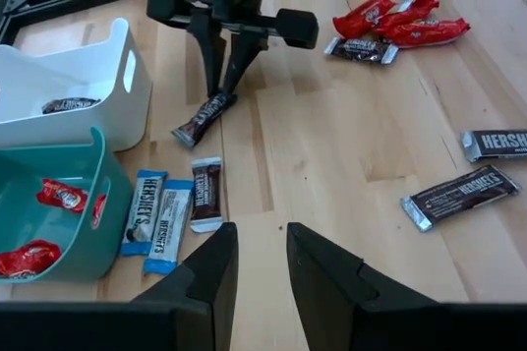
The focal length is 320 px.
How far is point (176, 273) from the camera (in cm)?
6.9
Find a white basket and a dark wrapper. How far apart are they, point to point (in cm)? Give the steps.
White basket: at (96, 72), depth ≈ 42.5 cm
Dark wrapper: at (483, 186), depth ≈ 25.7 cm
Difference in the image plane ≈ 41.5 cm
Depth difference = 42.5 − 25.7 = 16.8 cm
Distance = √(difference in the image plane² + depth difference²) = √(41.5² + 16.8²) = 44.8 cm
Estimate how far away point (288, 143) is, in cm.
33.1
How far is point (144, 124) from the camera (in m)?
0.379
